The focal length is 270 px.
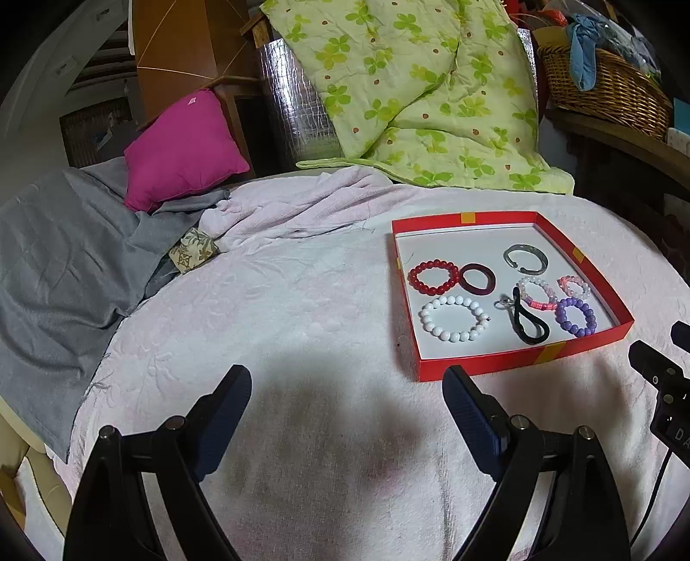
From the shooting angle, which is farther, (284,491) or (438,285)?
(438,285)

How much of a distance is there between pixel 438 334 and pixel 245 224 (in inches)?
18.43

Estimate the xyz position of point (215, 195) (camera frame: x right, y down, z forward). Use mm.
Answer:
(-333, -261, 591)

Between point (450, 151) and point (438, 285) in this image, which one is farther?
point (450, 151)

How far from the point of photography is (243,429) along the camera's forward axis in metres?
0.203

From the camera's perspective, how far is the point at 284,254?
0.451 meters

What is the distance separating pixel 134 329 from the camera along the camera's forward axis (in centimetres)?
36.9

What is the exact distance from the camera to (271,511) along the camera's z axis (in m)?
0.143

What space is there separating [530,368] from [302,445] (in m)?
0.209

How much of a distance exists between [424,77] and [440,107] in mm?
115

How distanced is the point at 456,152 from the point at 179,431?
835mm

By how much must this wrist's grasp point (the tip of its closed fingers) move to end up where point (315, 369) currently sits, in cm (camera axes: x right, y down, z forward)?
(-2.7, 3.4, 11.6)

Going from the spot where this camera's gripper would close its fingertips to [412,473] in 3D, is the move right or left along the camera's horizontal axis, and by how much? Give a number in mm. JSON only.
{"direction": "right", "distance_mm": 49}

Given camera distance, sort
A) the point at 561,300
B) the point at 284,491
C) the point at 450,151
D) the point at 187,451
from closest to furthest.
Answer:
1. the point at 187,451
2. the point at 284,491
3. the point at 561,300
4. the point at 450,151

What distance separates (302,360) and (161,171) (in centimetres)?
67.3

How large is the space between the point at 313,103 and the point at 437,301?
0.892 metres

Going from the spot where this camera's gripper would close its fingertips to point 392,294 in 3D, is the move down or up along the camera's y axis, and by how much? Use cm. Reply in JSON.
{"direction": "up", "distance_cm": 3.7}

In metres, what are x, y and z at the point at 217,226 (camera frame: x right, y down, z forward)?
(-0.294, -0.163, 0.552)

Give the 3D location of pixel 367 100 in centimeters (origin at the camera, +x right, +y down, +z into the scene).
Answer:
(7.3, -61.9, 66.7)

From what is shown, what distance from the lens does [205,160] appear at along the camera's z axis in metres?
0.578

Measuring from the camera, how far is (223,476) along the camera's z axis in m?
0.166

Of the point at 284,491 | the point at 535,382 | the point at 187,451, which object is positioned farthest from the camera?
the point at 535,382

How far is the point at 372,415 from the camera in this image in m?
0.199

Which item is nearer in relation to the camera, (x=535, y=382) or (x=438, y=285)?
(x=535, y=382)

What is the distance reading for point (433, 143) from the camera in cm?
66.7

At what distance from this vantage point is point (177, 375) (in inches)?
10.47

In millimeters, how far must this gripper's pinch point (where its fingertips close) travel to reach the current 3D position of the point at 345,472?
101
